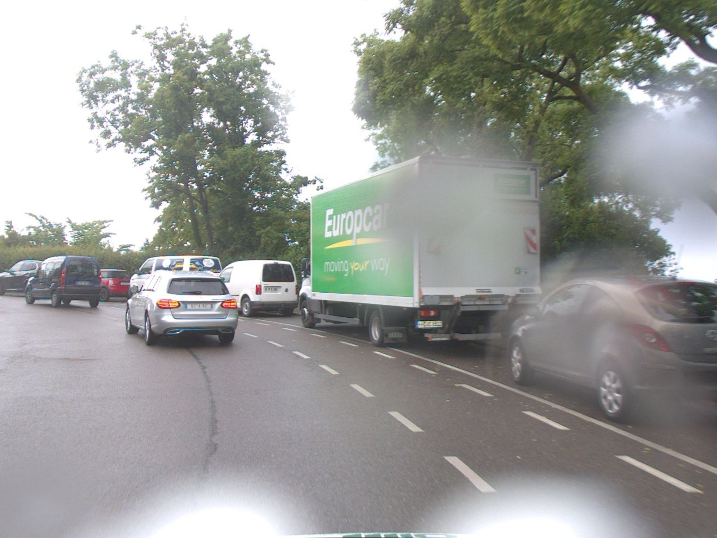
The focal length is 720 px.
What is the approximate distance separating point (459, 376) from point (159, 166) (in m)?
27.9

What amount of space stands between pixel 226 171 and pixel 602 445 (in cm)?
2673

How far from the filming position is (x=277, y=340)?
613 inches

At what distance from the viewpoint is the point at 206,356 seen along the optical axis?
13.6 meters

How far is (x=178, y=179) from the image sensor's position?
33062 mm

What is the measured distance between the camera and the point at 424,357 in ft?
42.0

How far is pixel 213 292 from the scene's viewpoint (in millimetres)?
14106

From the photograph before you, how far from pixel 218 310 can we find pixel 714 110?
40.5 feet

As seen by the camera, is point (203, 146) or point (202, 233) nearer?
point (203, 146)

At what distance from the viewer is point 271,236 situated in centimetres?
3059

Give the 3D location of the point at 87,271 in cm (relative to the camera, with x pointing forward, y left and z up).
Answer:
(2635, 984, -7)

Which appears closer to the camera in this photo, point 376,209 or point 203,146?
point 376,209

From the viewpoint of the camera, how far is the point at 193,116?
35035mm

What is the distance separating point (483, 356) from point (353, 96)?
6.90 m

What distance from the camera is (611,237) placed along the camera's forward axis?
16.6 meters

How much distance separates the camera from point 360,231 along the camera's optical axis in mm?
15271

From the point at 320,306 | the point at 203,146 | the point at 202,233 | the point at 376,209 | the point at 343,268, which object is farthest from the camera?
the point at 202,233

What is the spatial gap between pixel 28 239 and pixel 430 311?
41.2 metres

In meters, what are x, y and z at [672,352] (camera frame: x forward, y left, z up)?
(7.26, -3.16, -0.80)

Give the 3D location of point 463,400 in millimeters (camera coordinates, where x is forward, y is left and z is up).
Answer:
(8835, -1277, -1525)

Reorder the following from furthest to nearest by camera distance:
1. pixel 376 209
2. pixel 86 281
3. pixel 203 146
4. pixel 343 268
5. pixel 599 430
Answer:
pixel 203 146 > pixel 86 281 > pixel 343 268 > pixel 376 209 > pixel 599 430

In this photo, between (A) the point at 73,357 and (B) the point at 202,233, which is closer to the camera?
(A) the point at 73,357

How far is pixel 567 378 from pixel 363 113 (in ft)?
30.0
